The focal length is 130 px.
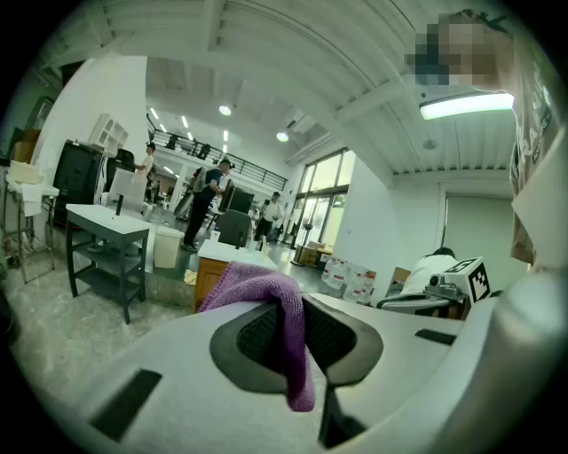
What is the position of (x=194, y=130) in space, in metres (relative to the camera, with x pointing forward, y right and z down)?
(5.196, -4.858, -4.937)

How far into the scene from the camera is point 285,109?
14.944 feet

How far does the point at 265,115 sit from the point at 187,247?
637.2cm

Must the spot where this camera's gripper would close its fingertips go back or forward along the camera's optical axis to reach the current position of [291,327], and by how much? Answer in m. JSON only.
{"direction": "back", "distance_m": 0.031}

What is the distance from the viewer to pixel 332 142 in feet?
15.75

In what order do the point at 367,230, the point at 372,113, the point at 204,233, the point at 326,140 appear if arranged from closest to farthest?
1. the point at 372,113
2. the point at 367,230
3. the point at 204,233
4. the point at 326,140

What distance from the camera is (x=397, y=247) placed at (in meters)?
2.18

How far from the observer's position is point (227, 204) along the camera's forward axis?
2042 millimetres

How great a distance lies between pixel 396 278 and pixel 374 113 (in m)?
2.74

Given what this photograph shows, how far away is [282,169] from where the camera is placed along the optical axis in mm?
7329

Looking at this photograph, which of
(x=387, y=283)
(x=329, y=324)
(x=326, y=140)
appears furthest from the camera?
(x=326, y=140)

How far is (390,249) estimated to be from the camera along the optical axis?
2.30 m

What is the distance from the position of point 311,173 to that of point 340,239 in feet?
13.40

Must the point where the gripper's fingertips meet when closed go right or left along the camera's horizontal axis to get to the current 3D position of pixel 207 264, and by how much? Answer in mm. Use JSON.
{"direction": "left", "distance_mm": 579}

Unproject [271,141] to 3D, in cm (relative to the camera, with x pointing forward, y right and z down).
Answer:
(645.6, -96.5, -455.7)

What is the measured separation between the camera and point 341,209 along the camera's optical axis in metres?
4.18

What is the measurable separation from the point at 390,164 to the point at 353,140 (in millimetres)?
1144

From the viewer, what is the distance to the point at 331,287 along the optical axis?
237.2 cm

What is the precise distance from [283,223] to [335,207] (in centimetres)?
303.6

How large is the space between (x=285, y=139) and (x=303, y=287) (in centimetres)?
625.9

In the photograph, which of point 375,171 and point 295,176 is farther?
point 295,176

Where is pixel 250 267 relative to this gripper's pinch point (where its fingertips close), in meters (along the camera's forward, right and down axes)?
(0.007, -0.043, -0.016)

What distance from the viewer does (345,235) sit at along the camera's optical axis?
3.38 meters

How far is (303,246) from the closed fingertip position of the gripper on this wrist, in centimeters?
368.4

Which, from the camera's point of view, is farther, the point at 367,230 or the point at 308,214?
the point at 308,214

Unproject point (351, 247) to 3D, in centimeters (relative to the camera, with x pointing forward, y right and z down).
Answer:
(311.1, 154.3, 53.2)

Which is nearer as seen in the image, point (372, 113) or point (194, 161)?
point (372, 113)
